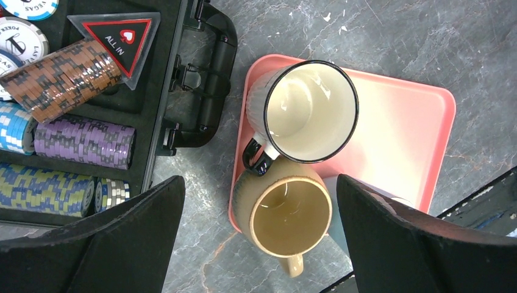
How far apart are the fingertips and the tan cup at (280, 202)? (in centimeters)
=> 18.8
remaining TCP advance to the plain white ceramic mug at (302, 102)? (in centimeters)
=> 16.0
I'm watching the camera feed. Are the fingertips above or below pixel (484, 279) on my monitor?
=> above
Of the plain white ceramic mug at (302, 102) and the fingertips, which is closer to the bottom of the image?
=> the fingertips
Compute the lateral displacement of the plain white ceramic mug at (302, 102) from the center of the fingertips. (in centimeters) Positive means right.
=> 5.1
